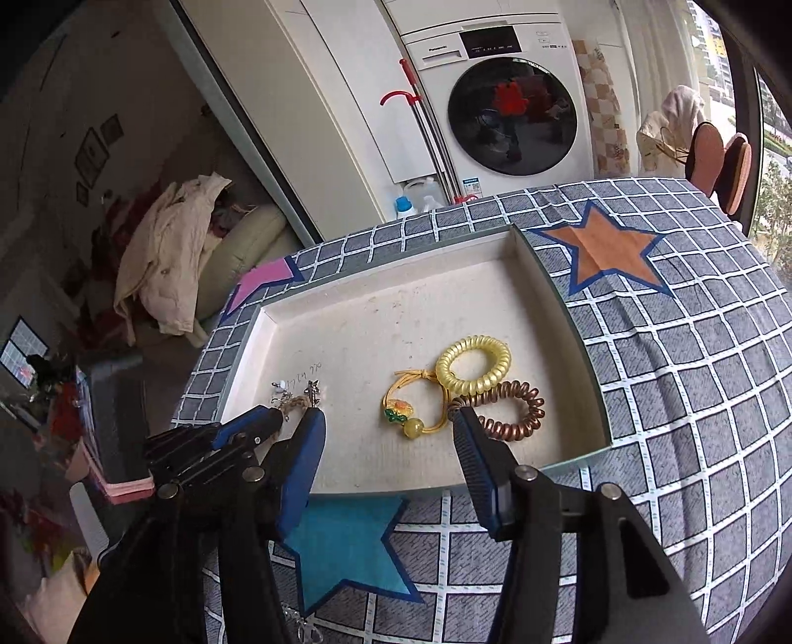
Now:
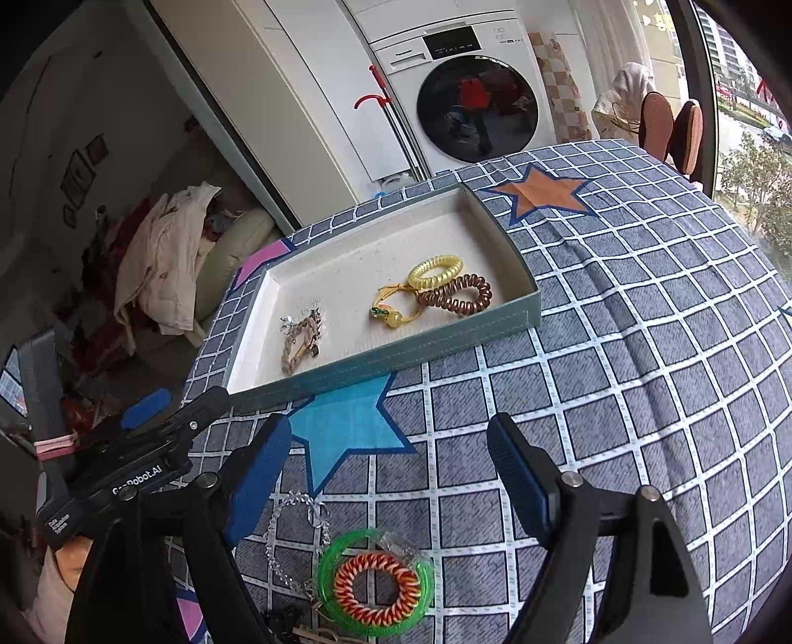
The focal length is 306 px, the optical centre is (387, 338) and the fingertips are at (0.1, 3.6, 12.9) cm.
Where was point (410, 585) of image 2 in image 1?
out of view
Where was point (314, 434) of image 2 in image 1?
[307, 550]
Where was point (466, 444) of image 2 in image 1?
[481, 604]
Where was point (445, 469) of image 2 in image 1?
[453, 625]
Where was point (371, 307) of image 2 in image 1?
[384, 397]
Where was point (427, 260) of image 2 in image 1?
[463, 340]
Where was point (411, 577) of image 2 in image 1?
out of view
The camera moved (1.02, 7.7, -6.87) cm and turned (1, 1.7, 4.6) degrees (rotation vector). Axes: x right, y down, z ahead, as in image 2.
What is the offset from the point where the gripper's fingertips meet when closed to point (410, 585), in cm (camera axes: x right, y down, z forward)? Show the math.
In image 1: out of view, so can't triangulate
Depth by eye ≈ 12.9 cm
Right of the camera ≈ 1.3 cm
Down from the camera ≈ 13.8 cm
Offset = (right, down, depth) - fingertips = (1.3, 13.8, 12.9) - (0.1, 3.6, 12.9) = (1.2, 10.2, 0.0) cm
Between the fingers? no
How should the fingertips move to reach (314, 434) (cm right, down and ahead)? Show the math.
In image 1: (307, 550)
Lens distortion: too large to triangulate
Depth by eye ≈ 23.5 cm
Right of the camera ≈ -5.9 cm
Down from the camera ≈ 7.8 cm
Offset = (right, down, depth) - fingertips = (-5.9, 7.8, 23.5) - (0.1, 3.6, 12.9) = (-6.0, 4.2, 10.6) cm
Between the fingers? no
